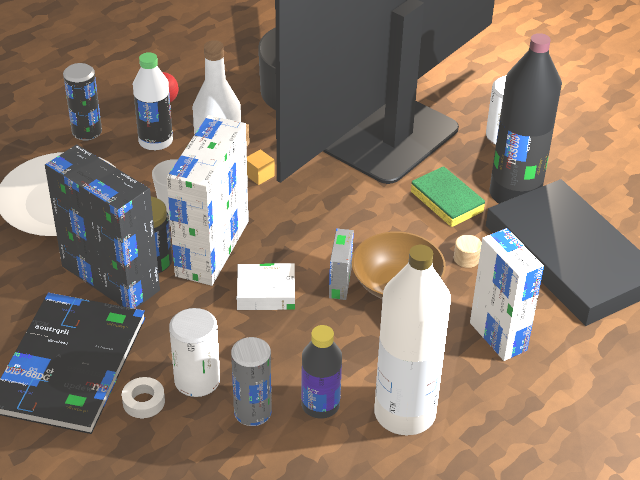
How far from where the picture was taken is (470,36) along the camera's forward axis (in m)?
2.290

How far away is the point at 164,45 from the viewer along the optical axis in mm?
2425

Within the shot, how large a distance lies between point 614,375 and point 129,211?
745 mm

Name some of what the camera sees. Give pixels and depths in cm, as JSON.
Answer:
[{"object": "can", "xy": [82, 101], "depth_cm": 214.5}]

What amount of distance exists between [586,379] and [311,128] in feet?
1.901

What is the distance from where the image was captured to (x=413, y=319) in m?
1.585

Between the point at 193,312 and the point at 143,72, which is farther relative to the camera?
the point at 143,72

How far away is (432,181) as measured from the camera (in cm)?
210.6

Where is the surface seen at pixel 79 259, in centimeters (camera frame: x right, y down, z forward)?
(-37.0, 3.0, 192.2)

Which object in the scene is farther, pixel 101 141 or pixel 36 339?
pixel 101 141

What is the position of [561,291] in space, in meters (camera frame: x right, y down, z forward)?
(0.373, 0.079, 1.927)

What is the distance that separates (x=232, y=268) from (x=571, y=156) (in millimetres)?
651

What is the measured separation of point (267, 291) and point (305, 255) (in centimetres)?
12.7

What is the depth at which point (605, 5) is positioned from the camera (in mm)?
2558

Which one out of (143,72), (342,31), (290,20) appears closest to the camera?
(290,20)

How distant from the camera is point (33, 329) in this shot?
1.855 meters

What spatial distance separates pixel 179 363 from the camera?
68.62 inches

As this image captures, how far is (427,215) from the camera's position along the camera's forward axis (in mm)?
2079
